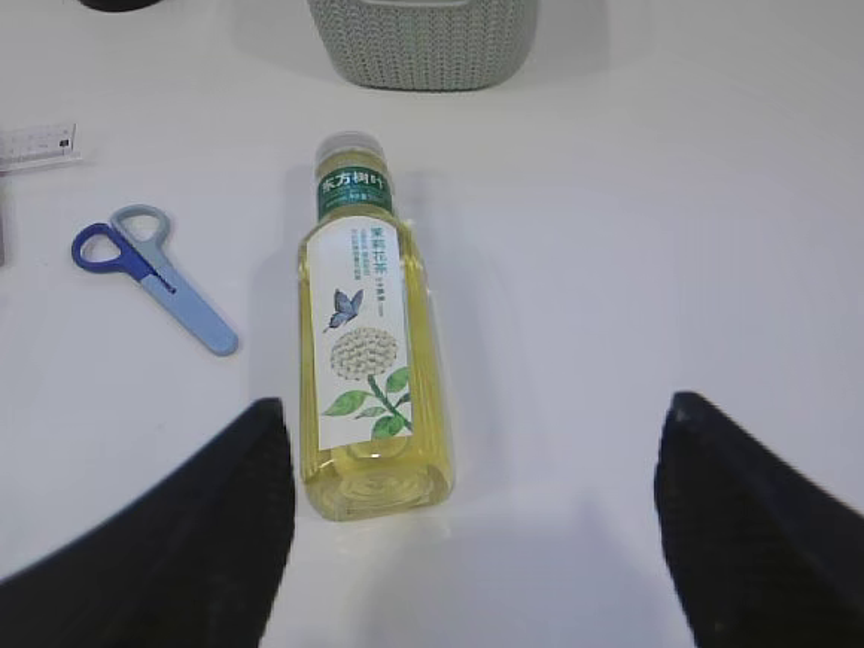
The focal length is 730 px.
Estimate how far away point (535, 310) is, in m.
0.399
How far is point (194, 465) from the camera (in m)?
0.094
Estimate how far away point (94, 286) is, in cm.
40.4
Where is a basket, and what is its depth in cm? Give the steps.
Position in the image: (417, 2)
Opposite edges: (310, 12), (537, 12)
Apparent size = 537 − 310 = 227 px
Real size ≈ 14.5 cm
Distance = focal length × real size / apparent size = 730 × 14.5 / 227 = 46.6 cm
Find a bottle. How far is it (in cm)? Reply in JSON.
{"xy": [368, 335], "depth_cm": 31.5}
